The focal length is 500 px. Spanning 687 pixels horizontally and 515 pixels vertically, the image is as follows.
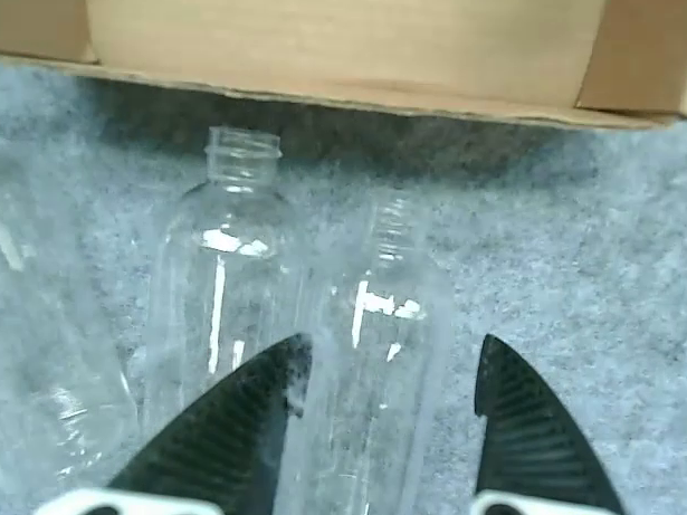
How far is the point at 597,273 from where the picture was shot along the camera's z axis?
6.04 inches

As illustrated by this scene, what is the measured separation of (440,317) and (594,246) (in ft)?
0.168

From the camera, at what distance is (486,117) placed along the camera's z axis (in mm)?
103

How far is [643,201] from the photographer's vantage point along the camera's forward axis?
0.146 metres

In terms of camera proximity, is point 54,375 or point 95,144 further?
point 54,375

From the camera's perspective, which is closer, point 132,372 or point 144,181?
point 144,181

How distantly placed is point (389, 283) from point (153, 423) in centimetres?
9.8

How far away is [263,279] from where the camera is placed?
0.160m

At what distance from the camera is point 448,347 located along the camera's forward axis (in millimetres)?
164

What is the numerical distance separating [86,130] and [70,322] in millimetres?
63

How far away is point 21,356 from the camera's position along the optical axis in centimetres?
17.3

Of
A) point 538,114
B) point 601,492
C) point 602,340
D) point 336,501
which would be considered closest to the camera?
point 601,492

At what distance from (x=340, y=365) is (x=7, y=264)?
0.111 metres

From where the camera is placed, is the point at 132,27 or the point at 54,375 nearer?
the point at 132,27

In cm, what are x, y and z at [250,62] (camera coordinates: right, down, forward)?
(-2.5, -5.4, 13.9)

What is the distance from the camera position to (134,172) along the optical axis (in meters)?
0.152

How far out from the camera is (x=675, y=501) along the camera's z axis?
177 mm

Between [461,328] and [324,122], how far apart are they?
7.7 centimetres

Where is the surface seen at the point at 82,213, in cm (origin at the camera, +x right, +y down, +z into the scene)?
(-8.0, -1.3, 15.7)

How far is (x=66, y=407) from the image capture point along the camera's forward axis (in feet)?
0.586

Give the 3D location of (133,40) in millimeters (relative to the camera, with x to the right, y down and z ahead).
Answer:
(-57, -59, 139)

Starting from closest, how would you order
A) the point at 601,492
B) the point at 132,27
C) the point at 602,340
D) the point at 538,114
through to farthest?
the point at 601,492, the point at 538,114, the point at 132,27, the point at 602,340

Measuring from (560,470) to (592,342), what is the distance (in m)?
0.089
